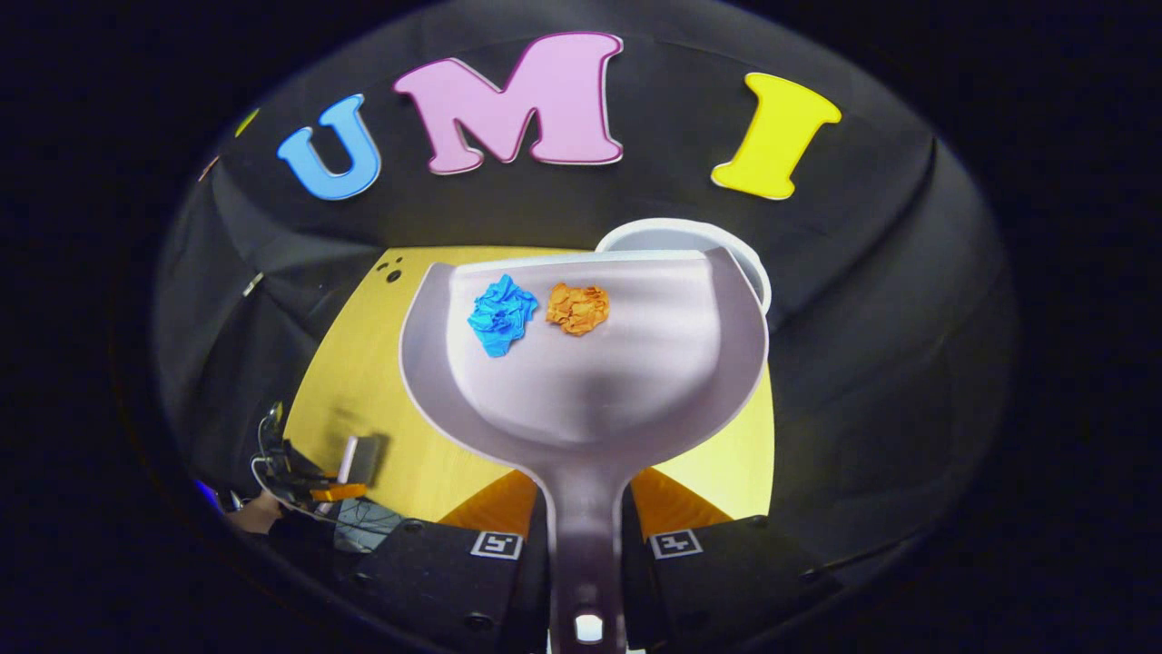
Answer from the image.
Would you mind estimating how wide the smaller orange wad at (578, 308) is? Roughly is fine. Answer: Approx. 4 centimetres.
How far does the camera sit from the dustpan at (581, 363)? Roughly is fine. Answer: Approx. 17 centimetres.
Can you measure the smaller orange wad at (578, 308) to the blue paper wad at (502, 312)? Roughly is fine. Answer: Approx. 5 centimetres.
